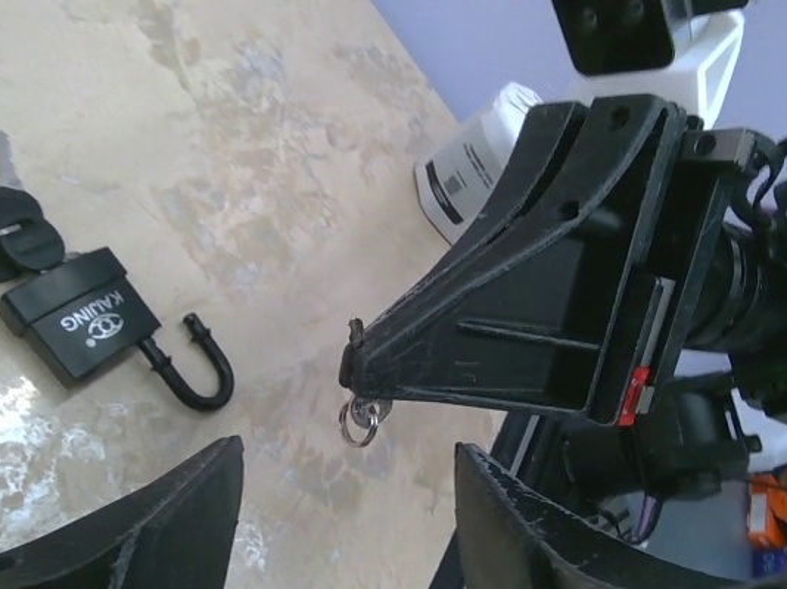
In a top-to-bottom list of what's in the photo, would the silver key at x=6, y=177 be placed ahead of the black padlock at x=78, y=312?
Answer:
yes
In top-left-origin pixel coordinates, is the y of the black padlock minus the y of the silver key at x=6, y=177 negative or positive?
Answer:
positive
Suppose you stand behind the camera facing the same way. Which shoulder, right or left, is the silver key at x=6, y=177 farther from?
Answer:
right
If the hand sits mid-frame, which side of it, left or right, has less room to spare because of the black padlock?
Answer:
left
Facing the lens head-on, would the black padlock be off to your left or right?
Answer:
right
